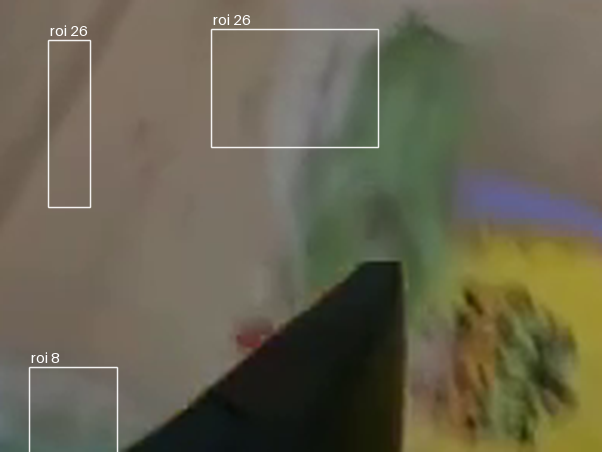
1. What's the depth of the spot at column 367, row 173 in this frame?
15.1 centimeters
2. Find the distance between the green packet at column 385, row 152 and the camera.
14.9 centimeters
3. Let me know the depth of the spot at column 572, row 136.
15.0 centimeters
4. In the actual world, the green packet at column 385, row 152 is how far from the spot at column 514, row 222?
2.2 centimeters
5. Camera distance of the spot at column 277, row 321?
15.8 centimeters
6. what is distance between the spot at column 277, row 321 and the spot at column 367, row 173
2.7 centimeters
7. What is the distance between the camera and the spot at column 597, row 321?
14.0 centimeters
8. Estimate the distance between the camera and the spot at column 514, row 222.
15.0 centimeters
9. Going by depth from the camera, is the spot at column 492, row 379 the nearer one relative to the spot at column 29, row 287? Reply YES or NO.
YES
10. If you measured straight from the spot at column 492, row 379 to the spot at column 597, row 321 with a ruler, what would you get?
1.7 centimeters
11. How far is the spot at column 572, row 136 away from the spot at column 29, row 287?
9.0 centimeters
